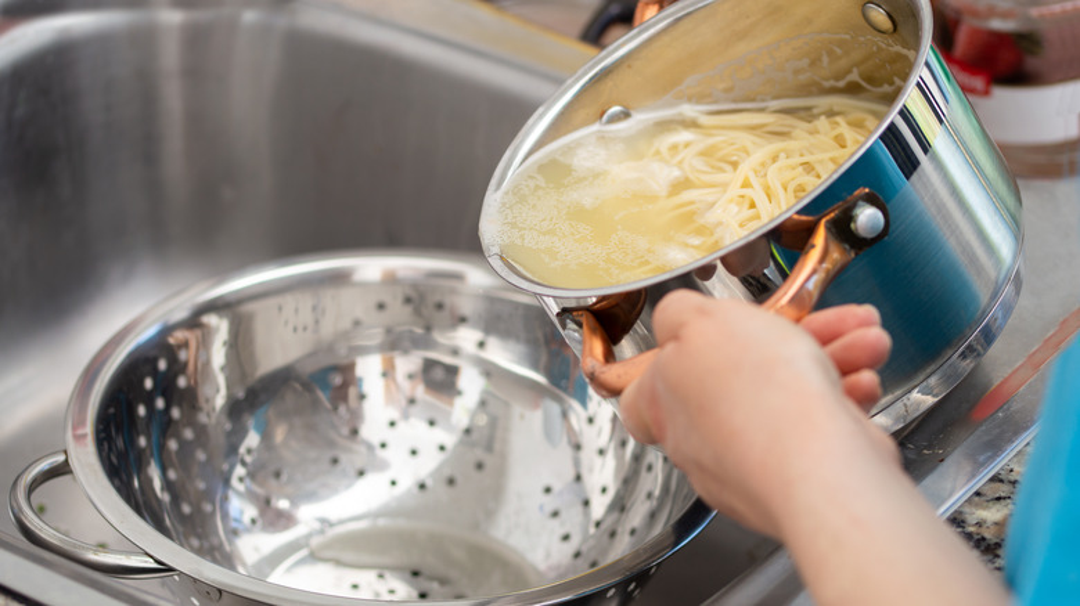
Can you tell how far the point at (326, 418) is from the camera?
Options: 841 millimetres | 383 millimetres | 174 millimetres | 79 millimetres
841 millimetres
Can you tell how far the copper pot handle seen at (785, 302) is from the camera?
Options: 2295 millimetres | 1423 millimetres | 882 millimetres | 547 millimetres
547 millimetres
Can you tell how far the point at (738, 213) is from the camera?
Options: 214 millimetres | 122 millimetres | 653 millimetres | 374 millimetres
653 millimetres
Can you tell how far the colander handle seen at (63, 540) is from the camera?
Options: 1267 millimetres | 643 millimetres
643 millimetres
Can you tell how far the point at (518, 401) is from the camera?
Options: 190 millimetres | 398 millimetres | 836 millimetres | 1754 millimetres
836 millimetres
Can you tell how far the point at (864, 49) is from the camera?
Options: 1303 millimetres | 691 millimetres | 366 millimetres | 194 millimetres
691 millimetres
